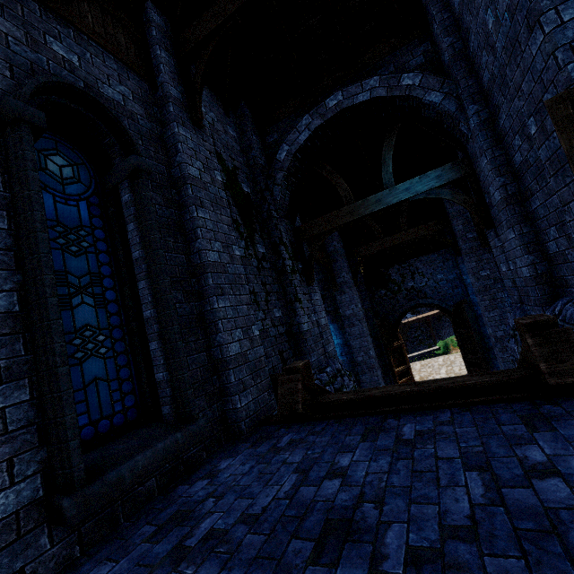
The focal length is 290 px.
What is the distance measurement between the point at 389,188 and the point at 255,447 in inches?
249

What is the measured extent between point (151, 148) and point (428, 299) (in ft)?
44.6

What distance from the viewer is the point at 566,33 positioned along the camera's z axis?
2604 mm

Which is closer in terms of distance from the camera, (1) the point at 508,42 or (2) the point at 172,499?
(2) the point at 172,499

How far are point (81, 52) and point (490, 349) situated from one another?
16016 millimetres

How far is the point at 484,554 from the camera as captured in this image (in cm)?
149

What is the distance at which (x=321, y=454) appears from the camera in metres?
3.03

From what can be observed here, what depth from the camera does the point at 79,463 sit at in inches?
90.7

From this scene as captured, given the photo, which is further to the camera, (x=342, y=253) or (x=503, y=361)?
(x=342, y=253)

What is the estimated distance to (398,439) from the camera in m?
2.92

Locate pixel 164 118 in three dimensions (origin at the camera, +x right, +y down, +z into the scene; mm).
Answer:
(-2051, -2818, 4809)

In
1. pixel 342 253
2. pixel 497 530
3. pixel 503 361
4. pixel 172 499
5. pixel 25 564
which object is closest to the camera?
pixel 497 530

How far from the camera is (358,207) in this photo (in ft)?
24.2

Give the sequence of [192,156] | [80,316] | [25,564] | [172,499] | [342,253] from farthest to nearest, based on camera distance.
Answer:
1. [342,253]
2. [192,156]
3. [80,316]
4. [172,499]
5. [25,564]

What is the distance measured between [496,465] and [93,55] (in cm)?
649

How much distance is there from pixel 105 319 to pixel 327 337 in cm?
582

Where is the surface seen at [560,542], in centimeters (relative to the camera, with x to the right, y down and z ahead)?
(138, 129, 145)

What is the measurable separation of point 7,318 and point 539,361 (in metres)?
4.84

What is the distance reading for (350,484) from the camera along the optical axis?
238 cm

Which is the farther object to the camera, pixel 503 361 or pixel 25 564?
pixel 503 361

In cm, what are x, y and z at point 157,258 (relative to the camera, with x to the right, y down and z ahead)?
(-164, -36, 364)

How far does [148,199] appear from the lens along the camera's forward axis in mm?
3748

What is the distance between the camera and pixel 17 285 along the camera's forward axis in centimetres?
250
